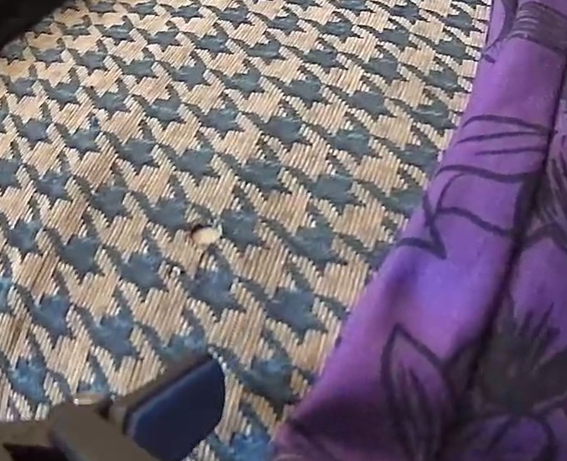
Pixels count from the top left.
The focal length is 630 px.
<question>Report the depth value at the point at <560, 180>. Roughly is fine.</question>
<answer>16 cm</answer>
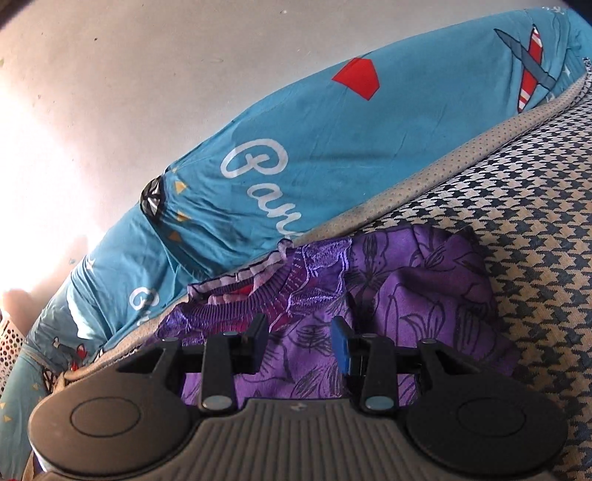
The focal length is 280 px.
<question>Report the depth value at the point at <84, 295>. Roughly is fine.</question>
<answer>43 cm</answer>
